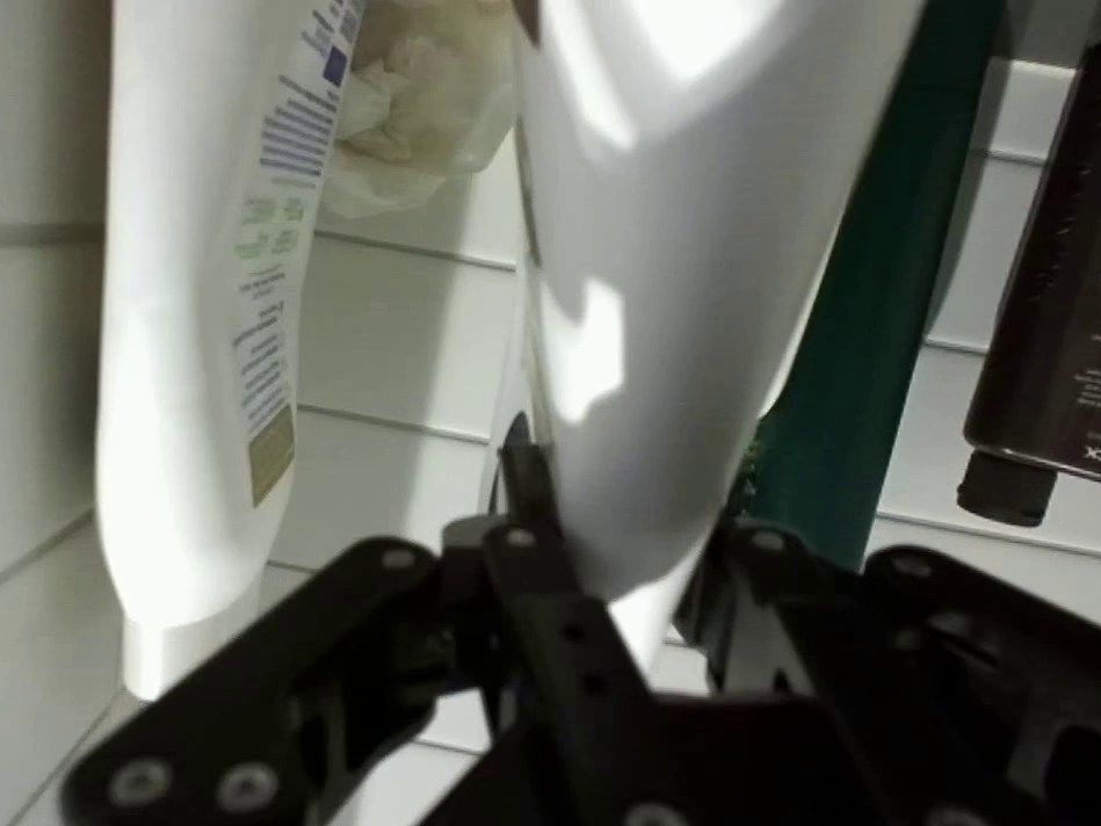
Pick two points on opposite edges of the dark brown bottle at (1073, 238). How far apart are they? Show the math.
Physical size ≈ 12.8 cm
Endpoints: (1073, 84), (1073, 475)
Size in the image = 475 - 84 = 391 px
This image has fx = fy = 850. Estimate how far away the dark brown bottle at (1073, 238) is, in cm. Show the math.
Distance = focal length · physical size / size in the image = 850 · 12.8 / 391 = 27.8 cm
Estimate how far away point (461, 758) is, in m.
0.394
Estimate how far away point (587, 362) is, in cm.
13.6
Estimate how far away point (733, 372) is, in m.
0.130
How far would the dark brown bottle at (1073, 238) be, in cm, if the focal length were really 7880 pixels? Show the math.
Distance = focal length · physical size / size in the image = 7880 · 12.8 / 391 = 258.0 cm
